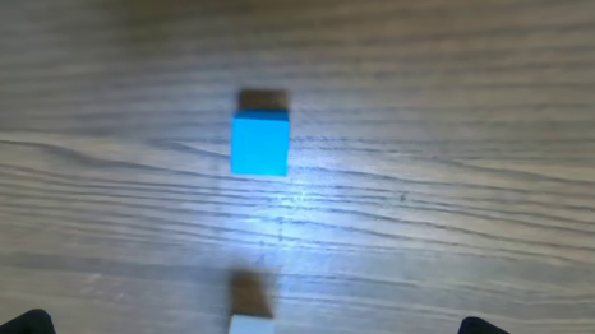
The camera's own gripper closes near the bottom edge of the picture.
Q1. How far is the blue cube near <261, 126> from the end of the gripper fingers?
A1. 119 mm in a straight line.

